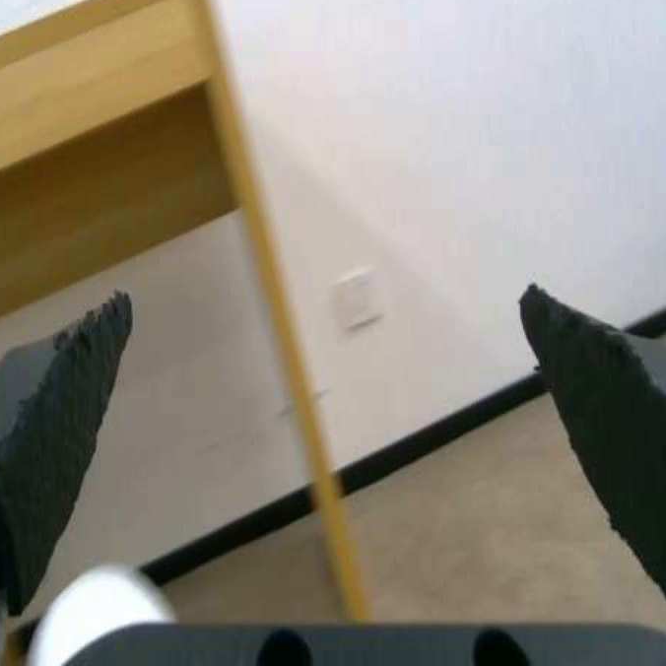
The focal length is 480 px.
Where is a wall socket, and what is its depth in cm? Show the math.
Pixel: (357, 304)
Endpoints: (333, 304), (378, 294)
Span in pixels = sqrt((378 - 333)**2 + (304 - 294)**2) = 46 px
True span ~ 11.0 cm
Distance = focal length * true span / span in pixels = 480 * 11.0 / 46 = 114.8 cm
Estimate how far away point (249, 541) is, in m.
1.159
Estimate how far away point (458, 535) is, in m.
0.923
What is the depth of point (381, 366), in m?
1.158
